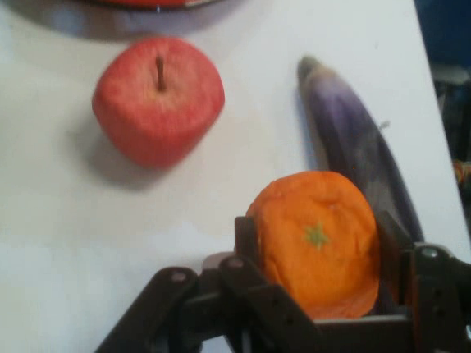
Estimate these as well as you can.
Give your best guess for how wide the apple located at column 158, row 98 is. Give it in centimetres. 6.2 cm
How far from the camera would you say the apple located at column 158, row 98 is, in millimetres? 262 mm
